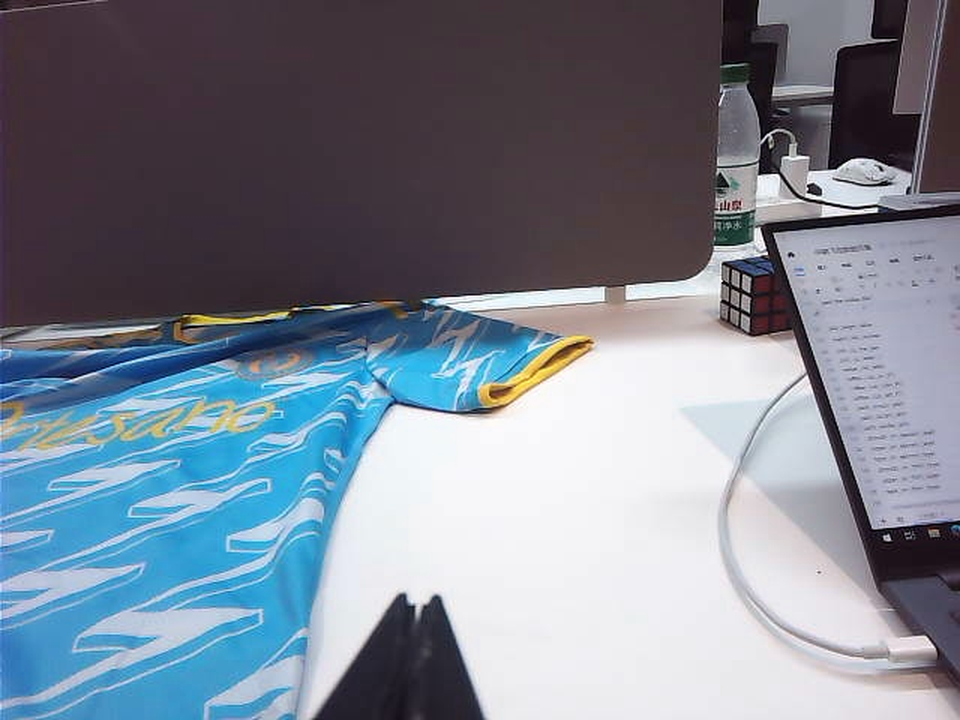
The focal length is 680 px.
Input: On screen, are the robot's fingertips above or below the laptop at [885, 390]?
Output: below
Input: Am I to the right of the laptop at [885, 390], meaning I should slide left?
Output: no
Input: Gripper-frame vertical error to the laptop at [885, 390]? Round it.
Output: 12 centimetres down
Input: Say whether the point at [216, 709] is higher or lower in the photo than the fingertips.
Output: lower
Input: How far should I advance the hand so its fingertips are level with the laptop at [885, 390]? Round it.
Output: 24 centimetres
